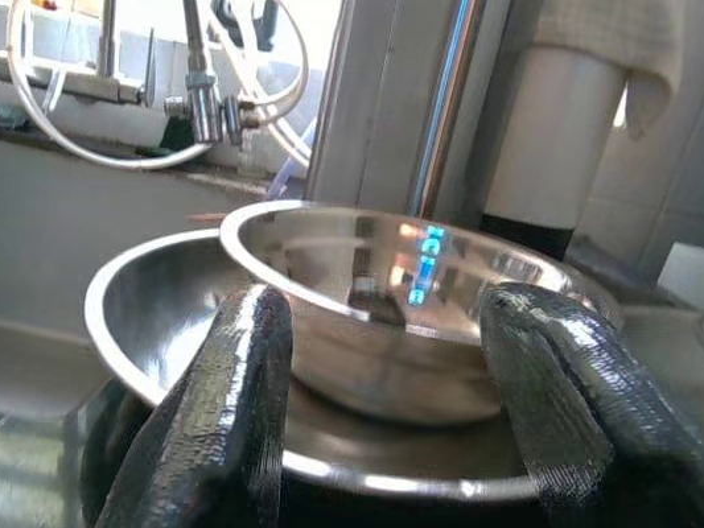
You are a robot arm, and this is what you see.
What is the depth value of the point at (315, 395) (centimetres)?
17.8 centimetres from the camera.
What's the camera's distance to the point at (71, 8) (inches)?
Roughly 22.5 inches.
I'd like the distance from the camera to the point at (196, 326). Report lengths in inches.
7.8 inches.
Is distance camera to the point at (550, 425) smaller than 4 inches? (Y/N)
Y
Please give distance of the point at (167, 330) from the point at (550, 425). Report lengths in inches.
5.9 inches
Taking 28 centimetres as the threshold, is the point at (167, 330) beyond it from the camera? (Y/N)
N
